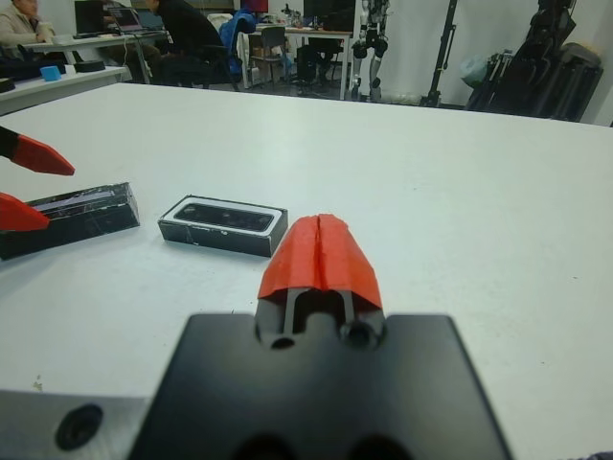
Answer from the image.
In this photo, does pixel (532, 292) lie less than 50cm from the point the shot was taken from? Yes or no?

Yes

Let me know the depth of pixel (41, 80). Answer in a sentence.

It's about 91.6cm away.

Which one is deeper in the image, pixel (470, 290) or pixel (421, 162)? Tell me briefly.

Pixel (421, 162).

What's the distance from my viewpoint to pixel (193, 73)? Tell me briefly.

230.3cm from the camera.

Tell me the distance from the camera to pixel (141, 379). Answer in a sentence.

Pixel (141, 379) sits about 16.0cm away.

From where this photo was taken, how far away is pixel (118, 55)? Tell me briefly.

258.4cm or so.

